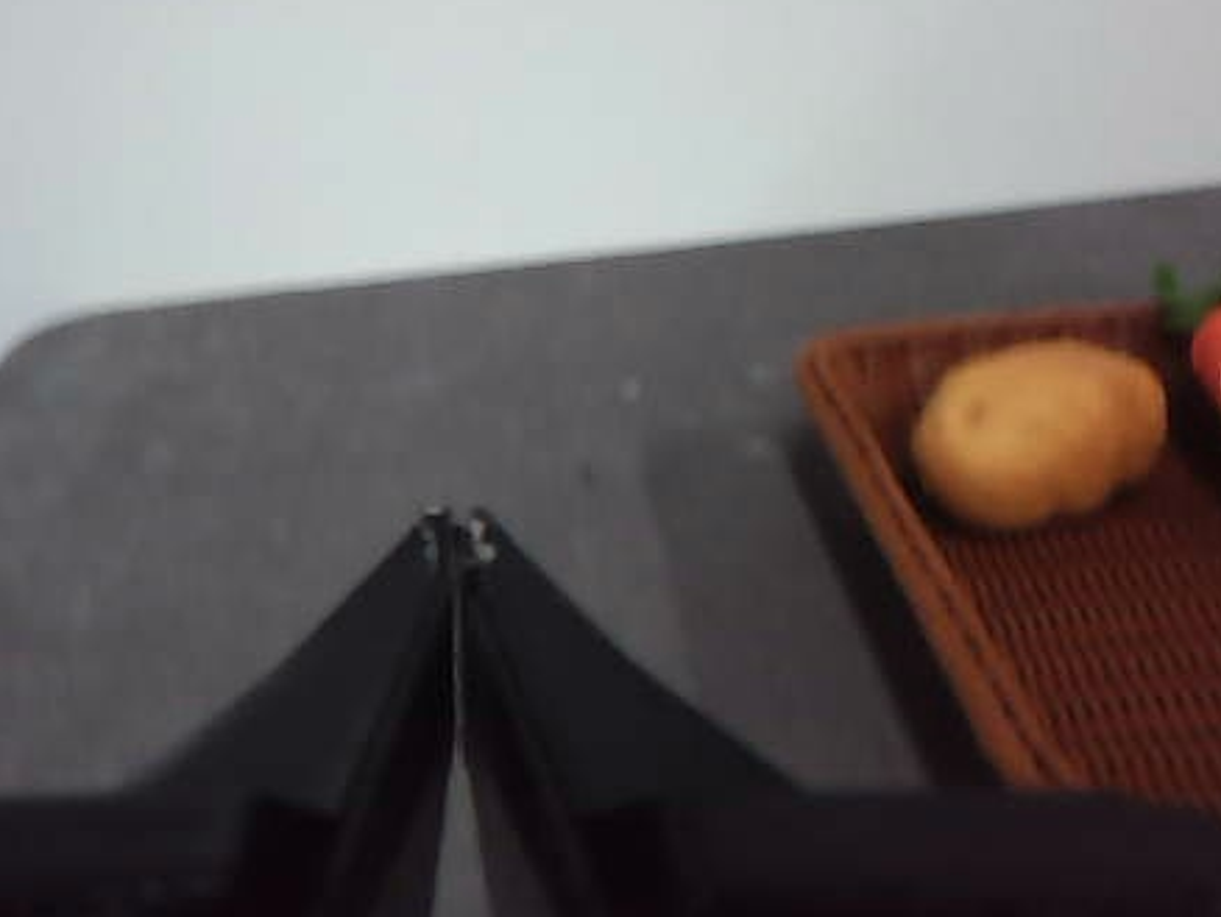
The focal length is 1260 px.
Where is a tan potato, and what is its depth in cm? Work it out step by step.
Location: (1027, 436)
Edge pixels: (919, 462), (1164, 398)
Size in pixels = √((1164 - 919)² + (462 - 398)²) = 253 px
Physical size ≈ 8.8 cm
Distance = focal length · physical size / size in pixels = 1260 · 8.8 / 253 = 43.8 cm
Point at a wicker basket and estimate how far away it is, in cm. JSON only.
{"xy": [1133, 645], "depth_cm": 39.1}
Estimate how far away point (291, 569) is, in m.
0.497
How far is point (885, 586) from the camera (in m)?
0.443
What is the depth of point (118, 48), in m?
0.735
